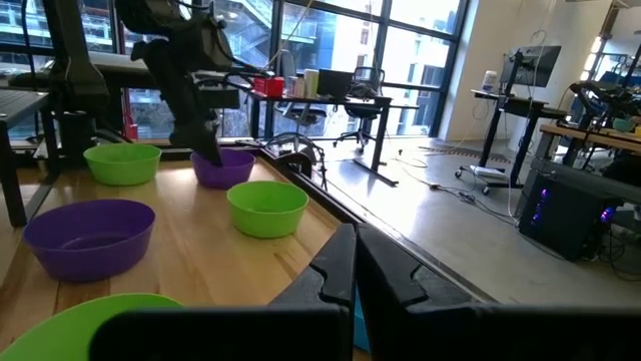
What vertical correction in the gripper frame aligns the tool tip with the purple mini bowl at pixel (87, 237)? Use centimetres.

down: 14

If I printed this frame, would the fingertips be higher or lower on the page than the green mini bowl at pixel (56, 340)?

higher

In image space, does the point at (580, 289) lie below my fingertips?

yes

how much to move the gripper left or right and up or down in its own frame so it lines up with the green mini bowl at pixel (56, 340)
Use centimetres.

left: 20, down: 13

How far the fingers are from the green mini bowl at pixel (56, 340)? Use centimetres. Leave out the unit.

25

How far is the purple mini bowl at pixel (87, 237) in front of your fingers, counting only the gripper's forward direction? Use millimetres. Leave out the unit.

244

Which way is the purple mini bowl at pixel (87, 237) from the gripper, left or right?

left

